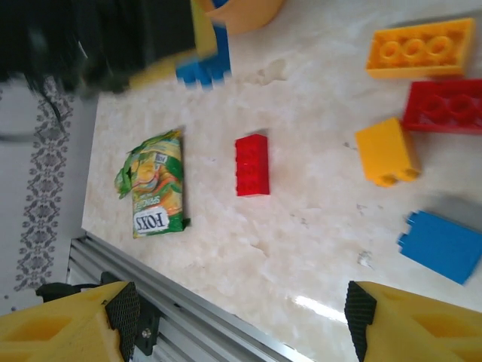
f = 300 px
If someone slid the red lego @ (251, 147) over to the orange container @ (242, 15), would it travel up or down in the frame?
Up
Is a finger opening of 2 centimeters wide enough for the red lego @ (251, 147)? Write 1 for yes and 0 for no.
0
